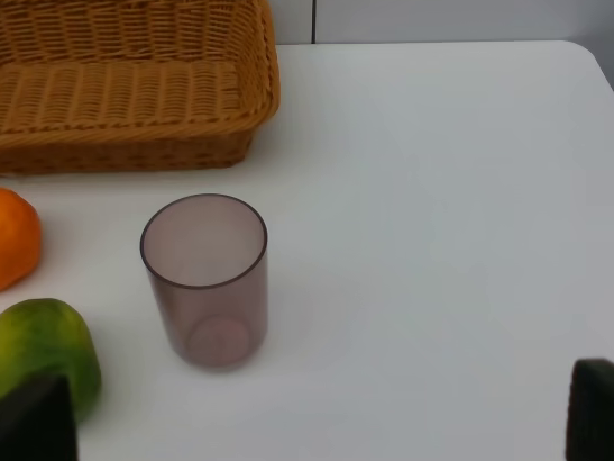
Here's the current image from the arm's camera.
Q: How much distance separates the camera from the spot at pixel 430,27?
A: ~0.689 meters
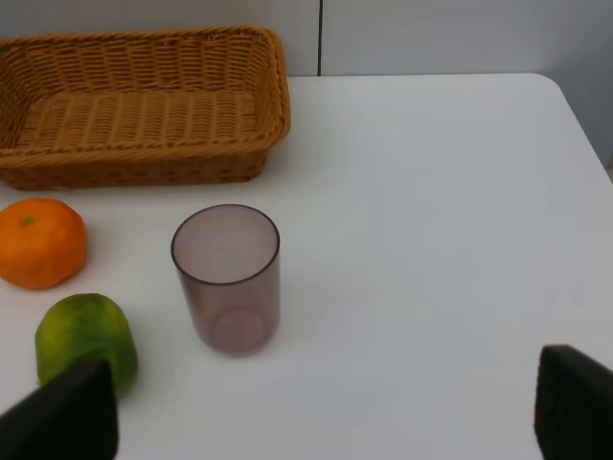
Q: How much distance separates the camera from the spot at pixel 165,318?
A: ~0.448 meters
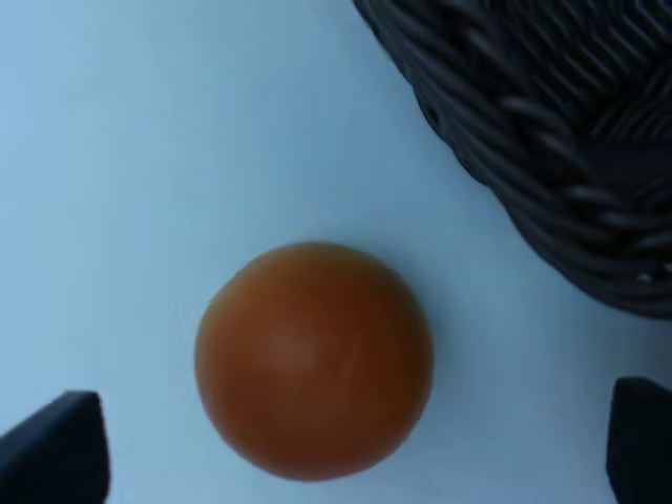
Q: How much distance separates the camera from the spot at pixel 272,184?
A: ~0.211 meters
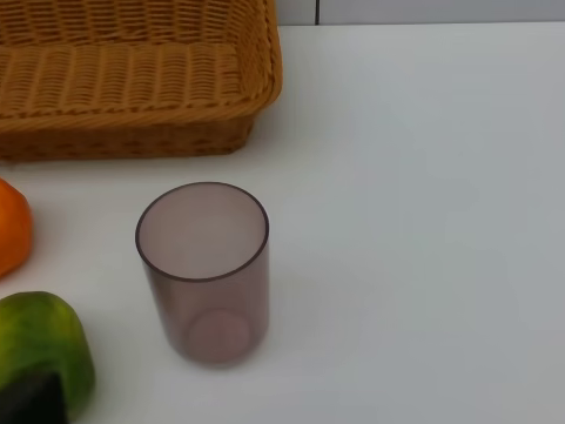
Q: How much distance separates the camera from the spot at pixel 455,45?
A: ~0.674 meters
